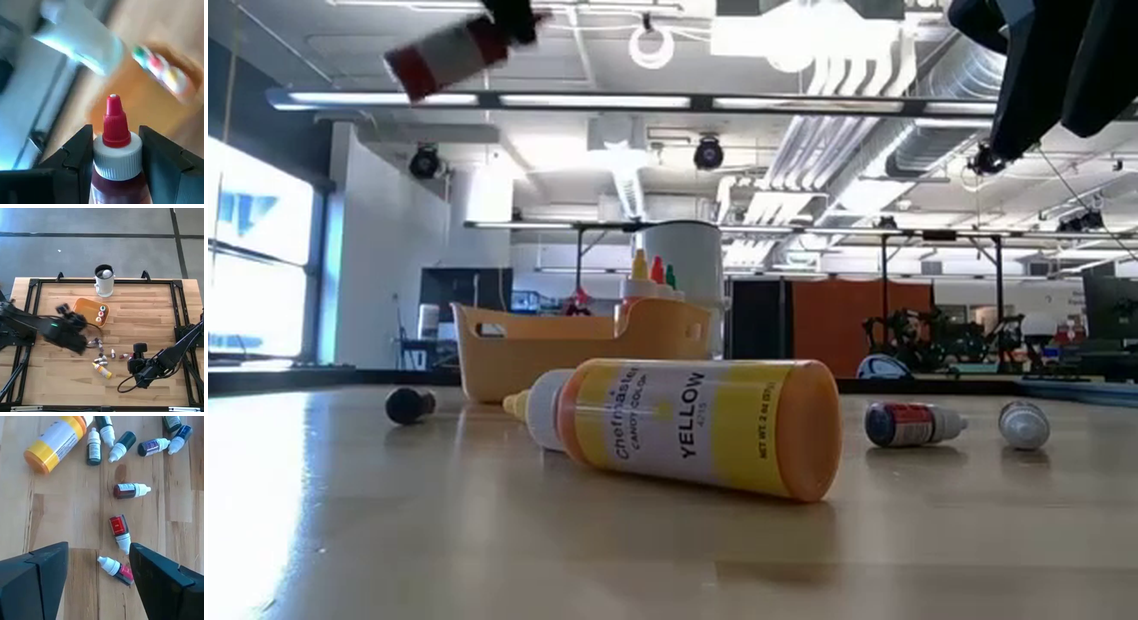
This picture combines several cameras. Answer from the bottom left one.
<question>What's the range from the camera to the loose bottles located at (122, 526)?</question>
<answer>Estimated at 219mm.</answer>
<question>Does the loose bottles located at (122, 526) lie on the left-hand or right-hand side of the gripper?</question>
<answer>Right!</answer>
